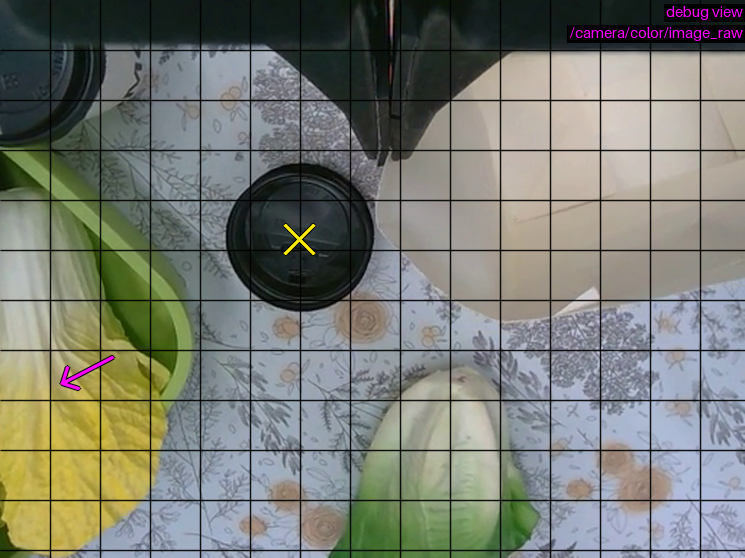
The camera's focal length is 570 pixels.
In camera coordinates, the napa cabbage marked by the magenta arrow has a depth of 0.311 metres.
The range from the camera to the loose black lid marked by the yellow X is 0.371 metres.
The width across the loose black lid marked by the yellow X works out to 0.098 metres.
